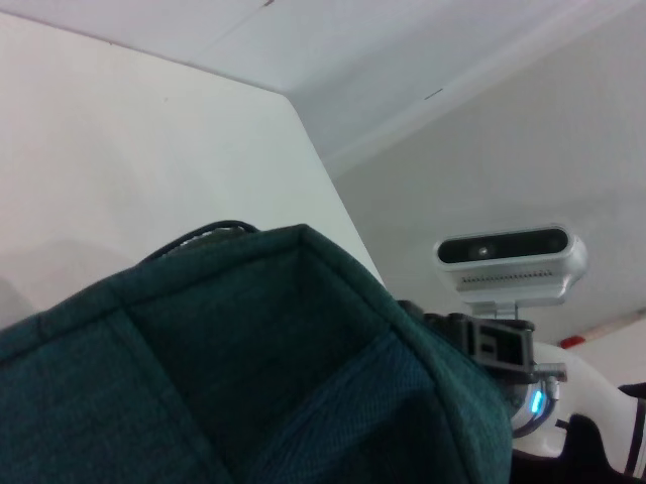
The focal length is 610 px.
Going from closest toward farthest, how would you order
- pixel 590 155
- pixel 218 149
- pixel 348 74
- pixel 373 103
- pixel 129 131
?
pixel 129 131
pixel 218 149
pixel 348 74
pixel 373 103
pixel 590 155

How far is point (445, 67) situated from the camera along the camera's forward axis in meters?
1.08

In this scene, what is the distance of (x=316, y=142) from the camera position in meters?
1.18

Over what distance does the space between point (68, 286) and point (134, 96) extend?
21.4 centimetres

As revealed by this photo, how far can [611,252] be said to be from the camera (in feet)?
4.86

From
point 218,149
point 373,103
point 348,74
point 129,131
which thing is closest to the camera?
point 129,131

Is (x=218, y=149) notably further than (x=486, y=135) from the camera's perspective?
No

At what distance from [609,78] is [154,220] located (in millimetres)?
1248

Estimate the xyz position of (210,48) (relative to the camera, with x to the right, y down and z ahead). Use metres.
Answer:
(-0.107, -0.197, 0.620)

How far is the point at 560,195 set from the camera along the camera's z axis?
1473mm

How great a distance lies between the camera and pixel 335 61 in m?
0.81

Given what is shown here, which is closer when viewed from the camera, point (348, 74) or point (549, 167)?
point (348, 74)

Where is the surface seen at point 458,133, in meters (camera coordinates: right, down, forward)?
(0.342, -0.269, 1.492)

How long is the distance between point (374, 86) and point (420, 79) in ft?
0.41

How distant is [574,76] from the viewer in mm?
1403

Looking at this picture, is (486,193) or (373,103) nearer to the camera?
(373,103)

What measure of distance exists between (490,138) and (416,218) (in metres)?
0.26

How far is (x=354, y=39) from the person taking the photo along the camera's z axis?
77.4 cm

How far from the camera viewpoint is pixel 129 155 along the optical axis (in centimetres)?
48.5

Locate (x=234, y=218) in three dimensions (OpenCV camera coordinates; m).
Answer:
(-0.079, -0.025, 0.588)

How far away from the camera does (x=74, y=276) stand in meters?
0.38

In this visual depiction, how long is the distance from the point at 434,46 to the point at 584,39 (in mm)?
618

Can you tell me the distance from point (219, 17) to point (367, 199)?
104.8cm
